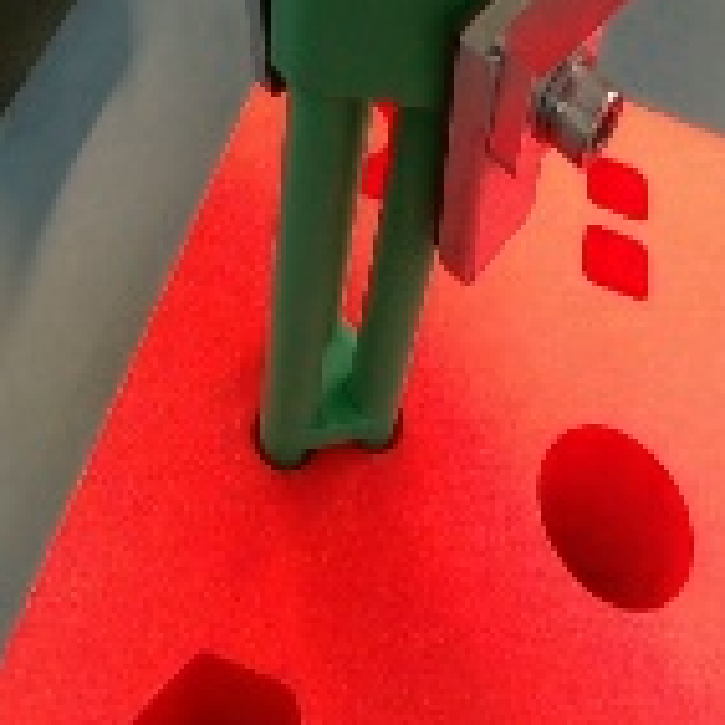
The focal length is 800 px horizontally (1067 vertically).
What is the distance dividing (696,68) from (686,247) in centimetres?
17.7

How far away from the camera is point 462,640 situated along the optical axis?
154 millimetres

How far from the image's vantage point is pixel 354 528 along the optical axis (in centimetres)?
16.3

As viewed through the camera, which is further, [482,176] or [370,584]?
[370,584]

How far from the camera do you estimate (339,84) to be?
0.11m

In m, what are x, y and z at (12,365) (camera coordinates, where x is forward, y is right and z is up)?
(0.238, -0.105, 0.000)

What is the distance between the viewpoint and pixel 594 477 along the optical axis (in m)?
0.20

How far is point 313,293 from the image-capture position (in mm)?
140

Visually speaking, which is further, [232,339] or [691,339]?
[691,339]

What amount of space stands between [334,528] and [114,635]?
44 millimetres

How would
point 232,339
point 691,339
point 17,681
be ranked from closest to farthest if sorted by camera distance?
point 17,681, point 232,339, point 691,339

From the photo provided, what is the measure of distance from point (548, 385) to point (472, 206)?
82 mm

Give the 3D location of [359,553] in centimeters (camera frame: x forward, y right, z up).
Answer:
(16.0, -0.1, -2.8)

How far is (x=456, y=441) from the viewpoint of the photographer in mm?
178

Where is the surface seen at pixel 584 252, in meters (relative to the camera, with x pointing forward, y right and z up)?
(0.227, 0.063, 0.024)

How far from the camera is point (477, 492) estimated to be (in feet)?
0.56

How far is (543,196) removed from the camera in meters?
0.23

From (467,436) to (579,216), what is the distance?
75 mm

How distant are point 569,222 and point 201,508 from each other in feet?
0.40

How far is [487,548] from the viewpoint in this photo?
0.17 m

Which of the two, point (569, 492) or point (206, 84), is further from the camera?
point (206, 84)

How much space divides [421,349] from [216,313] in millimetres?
48

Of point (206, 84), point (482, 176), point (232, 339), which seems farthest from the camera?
point (206, 84)
